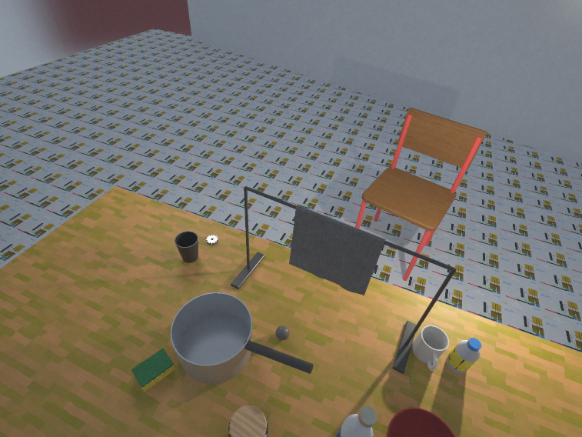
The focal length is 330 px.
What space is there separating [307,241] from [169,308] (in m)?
0.468

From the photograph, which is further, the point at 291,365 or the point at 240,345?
the point at 240,345

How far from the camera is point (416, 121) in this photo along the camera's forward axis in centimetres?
188.9

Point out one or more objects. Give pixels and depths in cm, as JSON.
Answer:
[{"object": "ball", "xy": [282, 332], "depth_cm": 90.0}, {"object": "mug", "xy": [434, 341], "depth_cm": 93.5}, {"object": "pot", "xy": [219, 338], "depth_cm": 91.0}, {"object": "jar", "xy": [248, 431], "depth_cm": 65.4}]

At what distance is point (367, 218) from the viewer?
8.021 ft

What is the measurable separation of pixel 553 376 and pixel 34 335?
1417 millimetres

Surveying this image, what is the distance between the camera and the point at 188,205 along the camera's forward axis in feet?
7.954

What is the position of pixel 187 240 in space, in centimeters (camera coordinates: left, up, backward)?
(34.9, -7.5, -110.9)

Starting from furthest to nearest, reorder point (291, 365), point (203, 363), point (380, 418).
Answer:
1. point (203, 363)
2. point (380, 418)
3. point (291, 365)

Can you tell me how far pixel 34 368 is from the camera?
0.822 meters

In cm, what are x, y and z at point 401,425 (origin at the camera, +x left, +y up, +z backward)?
(-25.9, -48.6, -77.0)

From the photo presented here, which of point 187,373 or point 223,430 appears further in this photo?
point 187,373

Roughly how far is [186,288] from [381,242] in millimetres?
626

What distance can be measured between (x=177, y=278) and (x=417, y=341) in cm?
73.8

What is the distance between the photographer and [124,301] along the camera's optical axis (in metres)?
0.981

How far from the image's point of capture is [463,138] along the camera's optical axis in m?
1.788

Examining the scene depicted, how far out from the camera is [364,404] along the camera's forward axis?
814mm

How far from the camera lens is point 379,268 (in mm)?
2099
